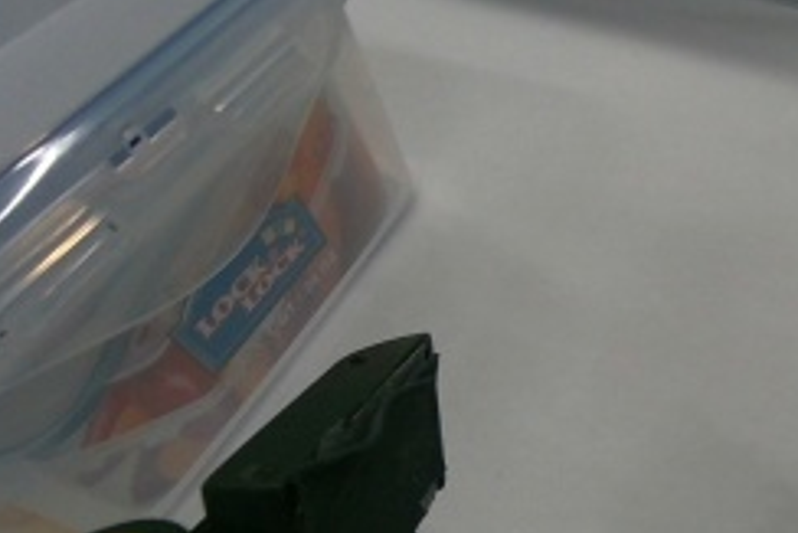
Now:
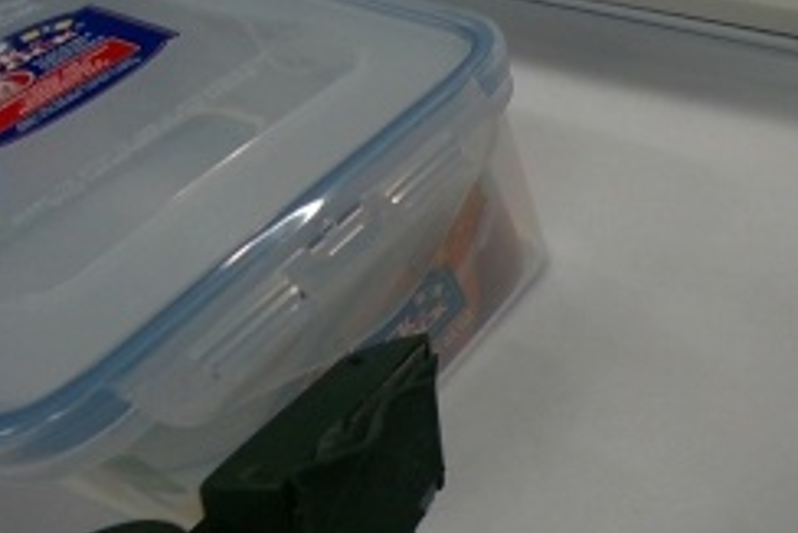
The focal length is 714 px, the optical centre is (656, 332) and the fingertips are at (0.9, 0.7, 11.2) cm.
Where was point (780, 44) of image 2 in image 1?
out of view
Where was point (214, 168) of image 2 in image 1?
out of view
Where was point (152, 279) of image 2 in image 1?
out of view
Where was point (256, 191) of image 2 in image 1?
[31, 93]
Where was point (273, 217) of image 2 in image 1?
[56, 125]
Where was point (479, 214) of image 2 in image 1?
[328, 135]
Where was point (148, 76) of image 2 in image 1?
out of view
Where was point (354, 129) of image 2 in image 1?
[164, 19]
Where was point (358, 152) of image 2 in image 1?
[165, 45]
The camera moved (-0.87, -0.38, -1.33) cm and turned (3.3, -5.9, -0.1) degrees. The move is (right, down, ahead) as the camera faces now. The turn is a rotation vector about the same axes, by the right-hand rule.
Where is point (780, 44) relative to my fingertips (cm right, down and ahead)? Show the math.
Match in image 1: out of view, so can't triangulate
Depth ≈ 25.5 cm
Right of the camera = (x − centre x) × depth ÷ focal length = (780 − 656) × 25.5 ÷ 714 = 4.4 cm
Down from the camera = (y − centre y) × depth ÷ focal length = (44 − 332) × 25.5 ÷ 714 = -10.3 cm
From the fingertips = (right, down, depth) − fingertips = (4.4, -10.3, 25.5) − (0.9, 0.7, 11.2) = (3.5, -11.0, 14.3) cm
Between the fingers? no
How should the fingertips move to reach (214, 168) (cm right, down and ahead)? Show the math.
Match in image 1: out of view, so can't triangulate
Depth ≈ 13.5 cm
Right of the camera = (x − centre x) × depth ÷ focal length = (214 − 656) × 13.5 ÷ 714 = -8.4 cm
Down from the camera = (y − centre y) × depth ÷ focal length = (168 − 332) × 13.5 ÷ 714 = -3.1 cm
From the fingertips = (right, down, depth) − fingertips = (-8.4, -3.1, 13.5) − (0.9, 0.7, 11.2) = (-9.3, -3.8, 2.3) cm
Between the fingers? no
